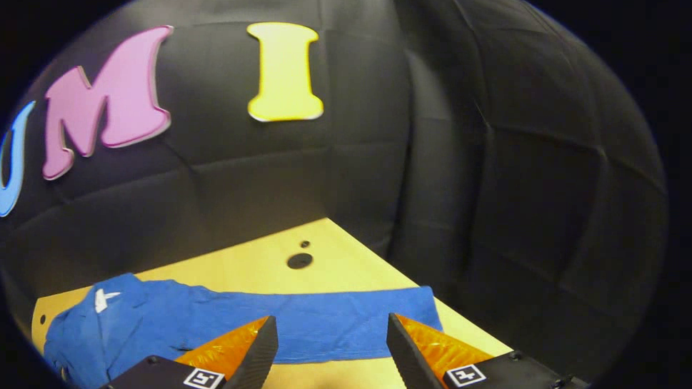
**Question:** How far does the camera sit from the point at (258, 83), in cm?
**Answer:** 39.5 centimetres

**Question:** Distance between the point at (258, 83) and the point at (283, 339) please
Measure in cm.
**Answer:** 50.9 centimetres

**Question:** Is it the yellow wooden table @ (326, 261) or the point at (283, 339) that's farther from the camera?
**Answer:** The yellow wooden table @ (326, 261)

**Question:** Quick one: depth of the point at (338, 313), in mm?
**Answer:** 274 millimetres

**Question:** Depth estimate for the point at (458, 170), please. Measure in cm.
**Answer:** 57.4 centimetres

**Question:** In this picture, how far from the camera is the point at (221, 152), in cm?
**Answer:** 40.4 centimetres

